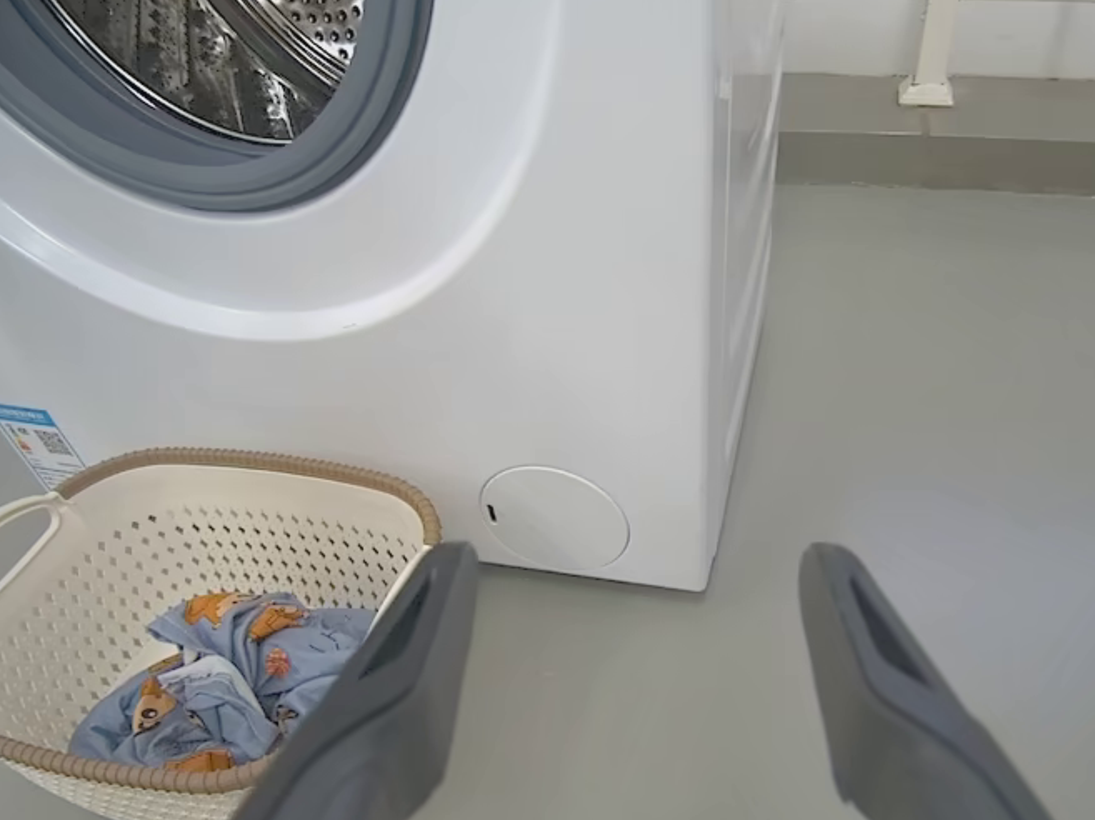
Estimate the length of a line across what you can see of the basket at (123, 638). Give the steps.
True size ≈ 22.3 cm
Edge pixels: (22, 774), (262, 453)
Size in the image = √((262 − 22)² + (774 − 453)²) = 401 px
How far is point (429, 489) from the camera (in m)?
0.556
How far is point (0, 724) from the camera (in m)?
0.464
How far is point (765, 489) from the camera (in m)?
0.657
